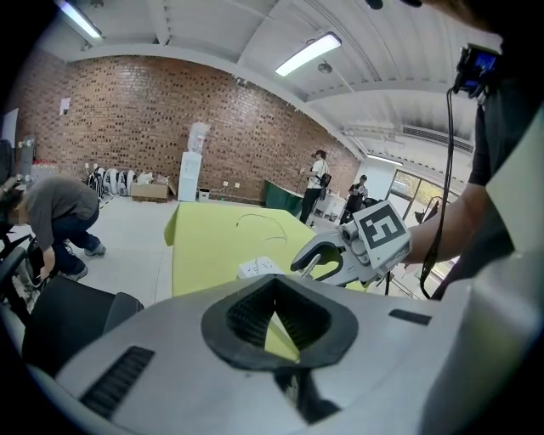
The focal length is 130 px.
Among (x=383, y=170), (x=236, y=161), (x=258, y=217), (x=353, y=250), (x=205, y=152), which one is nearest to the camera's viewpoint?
(x=353, y=250)

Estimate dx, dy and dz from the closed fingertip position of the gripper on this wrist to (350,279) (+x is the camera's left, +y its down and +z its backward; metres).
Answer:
(-0.108, 0.045, -0.051)

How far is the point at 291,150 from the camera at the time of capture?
115.09 inches

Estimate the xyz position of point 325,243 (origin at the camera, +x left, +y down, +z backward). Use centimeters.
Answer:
(-9.5, 5.6, -22.1)

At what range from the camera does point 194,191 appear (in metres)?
2.03

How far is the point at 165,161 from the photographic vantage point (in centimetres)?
180.5

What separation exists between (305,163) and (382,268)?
353.7cm

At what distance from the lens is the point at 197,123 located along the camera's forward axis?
1631mm

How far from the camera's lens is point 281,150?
2.81 meters

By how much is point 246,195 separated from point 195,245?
8.782ft

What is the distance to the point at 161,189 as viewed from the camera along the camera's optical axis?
5.281 ft

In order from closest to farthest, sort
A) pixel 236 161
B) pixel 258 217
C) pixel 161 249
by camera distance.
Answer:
pixel 258 217 < pixel 161 249 < pixel 236 161

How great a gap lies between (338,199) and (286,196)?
2261 millimetres

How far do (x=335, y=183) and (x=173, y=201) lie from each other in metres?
4.68

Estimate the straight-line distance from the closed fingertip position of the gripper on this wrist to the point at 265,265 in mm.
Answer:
201

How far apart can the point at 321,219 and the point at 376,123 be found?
3.00 metres

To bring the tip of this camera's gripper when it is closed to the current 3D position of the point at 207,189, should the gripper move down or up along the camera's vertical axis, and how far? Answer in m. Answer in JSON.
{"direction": "up", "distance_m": 0.497}

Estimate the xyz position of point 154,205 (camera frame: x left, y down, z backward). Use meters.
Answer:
(1.831, -0.117, -1.567)

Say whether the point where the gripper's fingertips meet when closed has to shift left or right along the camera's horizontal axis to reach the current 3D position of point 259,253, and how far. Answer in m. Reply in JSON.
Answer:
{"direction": "left", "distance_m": 0.047}

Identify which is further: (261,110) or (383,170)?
(383,170)

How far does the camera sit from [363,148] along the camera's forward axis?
3.43m

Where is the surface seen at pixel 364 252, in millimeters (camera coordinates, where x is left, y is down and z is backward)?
(-132, 58, -158)

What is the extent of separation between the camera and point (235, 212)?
0.57 meters

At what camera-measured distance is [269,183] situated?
2563 mm

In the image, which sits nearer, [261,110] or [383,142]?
[261,110]

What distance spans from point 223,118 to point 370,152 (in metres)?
5.12

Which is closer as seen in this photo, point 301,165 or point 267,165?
point 267,165
